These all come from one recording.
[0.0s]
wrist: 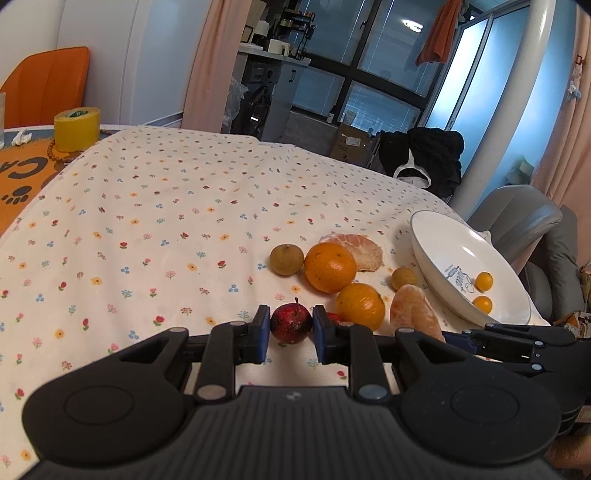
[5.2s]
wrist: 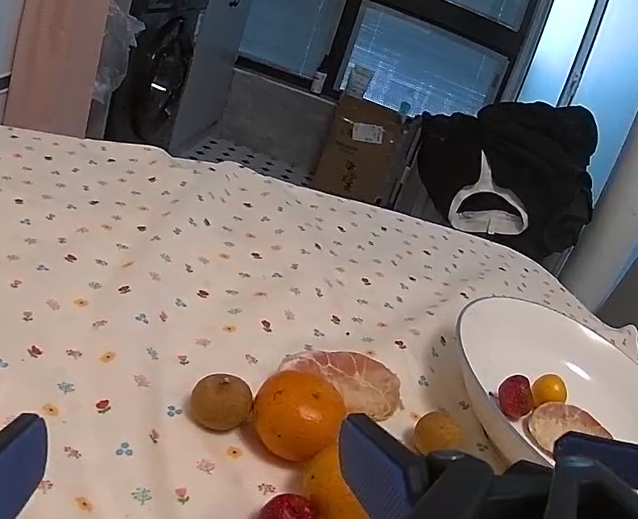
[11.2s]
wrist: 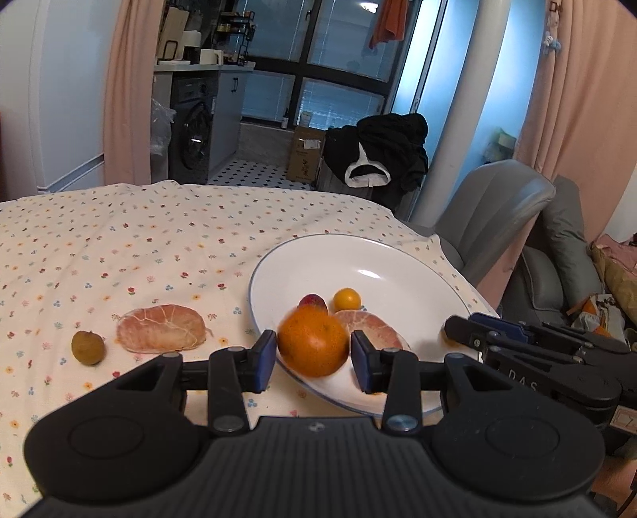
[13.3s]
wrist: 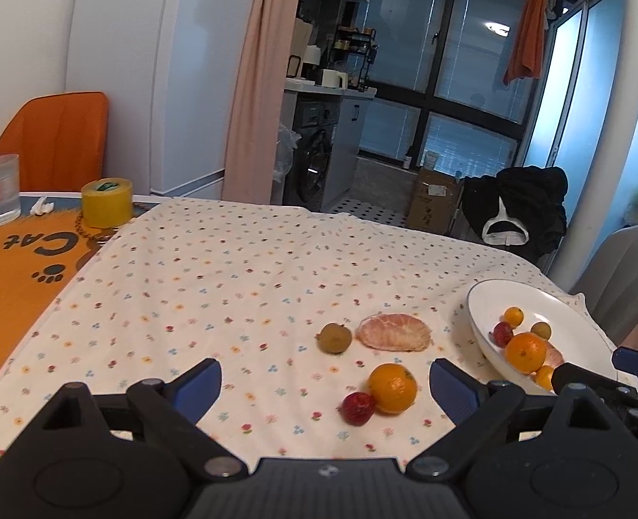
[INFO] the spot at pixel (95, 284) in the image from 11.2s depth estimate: 22.7 cm
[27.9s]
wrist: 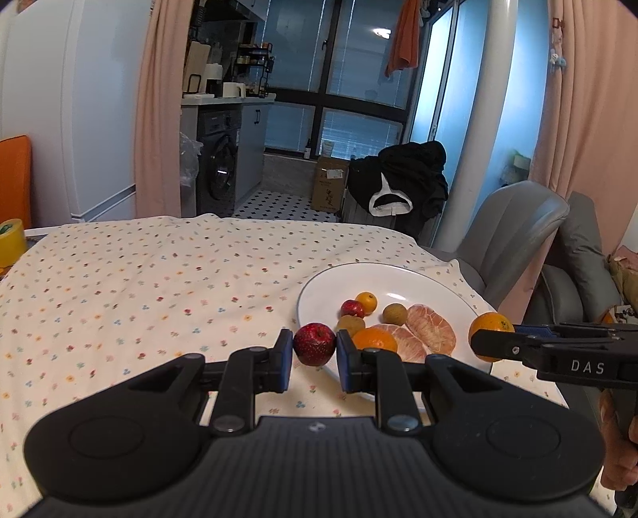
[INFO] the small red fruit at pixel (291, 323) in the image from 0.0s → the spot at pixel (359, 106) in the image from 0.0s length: 280.0 cm
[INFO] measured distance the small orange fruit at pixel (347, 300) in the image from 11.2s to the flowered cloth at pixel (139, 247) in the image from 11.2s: 22.9 cm
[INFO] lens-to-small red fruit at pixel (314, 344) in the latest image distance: 14.5 cm
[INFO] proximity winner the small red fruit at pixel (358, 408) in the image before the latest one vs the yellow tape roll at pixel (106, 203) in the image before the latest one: the small red fruit
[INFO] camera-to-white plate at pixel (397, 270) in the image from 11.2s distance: 31.1 cm
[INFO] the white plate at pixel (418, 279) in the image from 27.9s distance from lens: 35.4 cm
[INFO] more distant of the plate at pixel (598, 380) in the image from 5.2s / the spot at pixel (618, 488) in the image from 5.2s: the plate at pixel (598, 380) in the image from 5.2s
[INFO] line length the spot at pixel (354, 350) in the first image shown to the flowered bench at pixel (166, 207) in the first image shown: 23.1 cm
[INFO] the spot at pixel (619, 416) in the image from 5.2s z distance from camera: 39.8 cm
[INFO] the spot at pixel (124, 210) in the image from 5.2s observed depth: 41.2 cm
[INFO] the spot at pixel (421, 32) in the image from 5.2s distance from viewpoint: 267.3 cm
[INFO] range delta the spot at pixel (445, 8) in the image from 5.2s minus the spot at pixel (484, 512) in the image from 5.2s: 248.6 cm
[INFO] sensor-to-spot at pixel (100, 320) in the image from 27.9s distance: 24.7 cm
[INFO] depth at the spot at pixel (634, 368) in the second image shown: 41.9 cm
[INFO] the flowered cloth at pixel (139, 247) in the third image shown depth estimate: 28.6 cm
